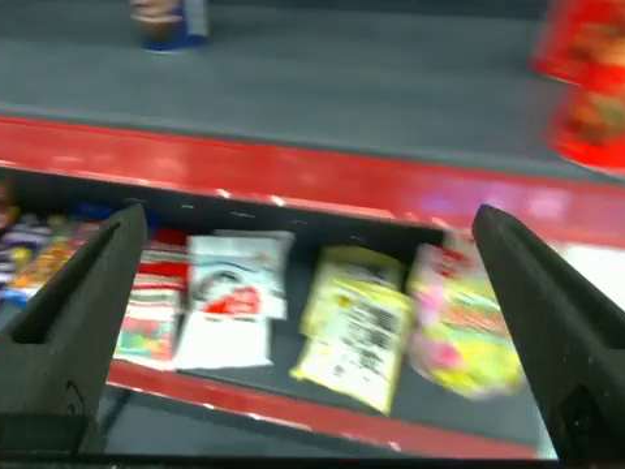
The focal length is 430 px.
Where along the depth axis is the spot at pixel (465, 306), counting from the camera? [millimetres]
549 mm, roughly.
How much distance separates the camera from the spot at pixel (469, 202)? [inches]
Roughly 11.4 in from the viewpoint.
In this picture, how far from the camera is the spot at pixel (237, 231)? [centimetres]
The camera is 80.9 cm from the spot at pixel (237, 231).
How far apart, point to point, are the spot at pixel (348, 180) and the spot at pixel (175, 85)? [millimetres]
Roughly 181 mm in a straight line.
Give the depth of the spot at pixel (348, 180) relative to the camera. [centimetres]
About 29.3 cm.
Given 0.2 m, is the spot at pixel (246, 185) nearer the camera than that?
No.
